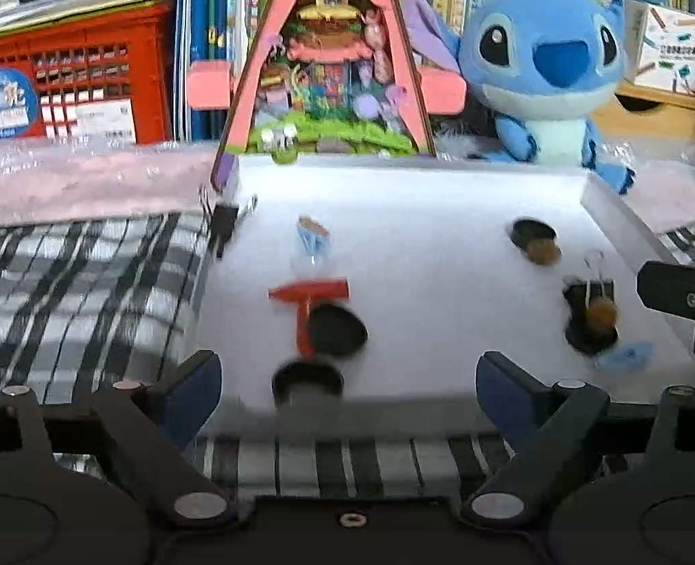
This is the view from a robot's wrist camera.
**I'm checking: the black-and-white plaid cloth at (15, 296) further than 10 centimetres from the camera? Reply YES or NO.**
YES

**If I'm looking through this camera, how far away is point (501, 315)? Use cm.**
Maybe 29.6 centimetres.

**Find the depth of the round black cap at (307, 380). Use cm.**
I'd estimate 23.9 centimetres.

